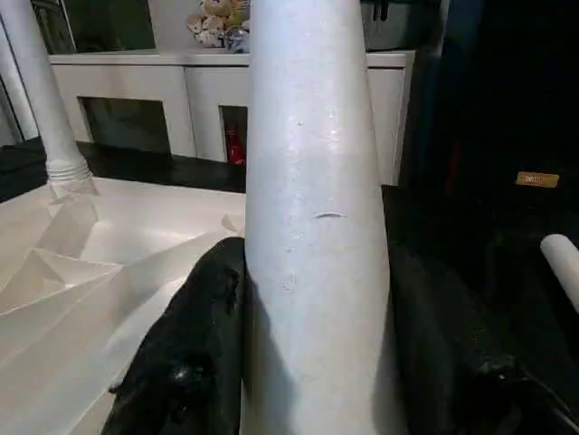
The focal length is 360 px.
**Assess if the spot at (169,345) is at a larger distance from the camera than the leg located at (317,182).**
No.

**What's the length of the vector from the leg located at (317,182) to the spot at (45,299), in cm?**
28.8cm.

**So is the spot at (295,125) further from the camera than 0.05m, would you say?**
Yes.

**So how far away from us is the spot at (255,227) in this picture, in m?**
0.101m.

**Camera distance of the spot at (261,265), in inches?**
3.8in.

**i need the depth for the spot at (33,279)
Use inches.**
13.2in.

